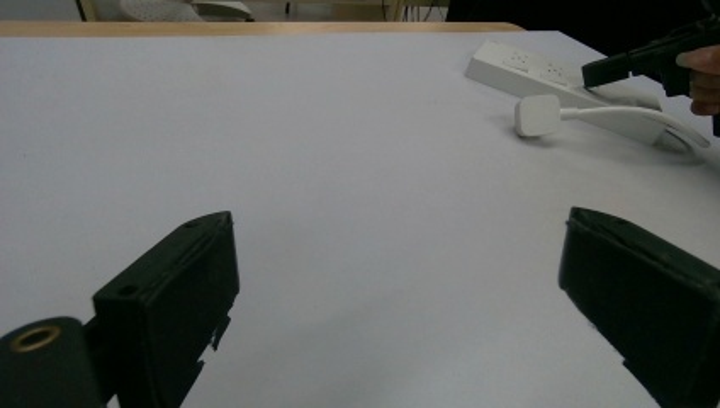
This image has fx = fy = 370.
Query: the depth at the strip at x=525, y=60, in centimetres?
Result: 43.5 cm
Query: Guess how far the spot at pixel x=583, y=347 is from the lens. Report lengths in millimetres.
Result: 192 mm
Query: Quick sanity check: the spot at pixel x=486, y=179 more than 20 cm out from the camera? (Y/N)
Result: Y
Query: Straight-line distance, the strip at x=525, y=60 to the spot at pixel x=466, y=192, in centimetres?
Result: 26.0 cm
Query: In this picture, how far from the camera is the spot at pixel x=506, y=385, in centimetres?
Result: 17.0 cm
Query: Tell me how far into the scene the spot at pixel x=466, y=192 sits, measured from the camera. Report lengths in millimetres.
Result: 270 mm
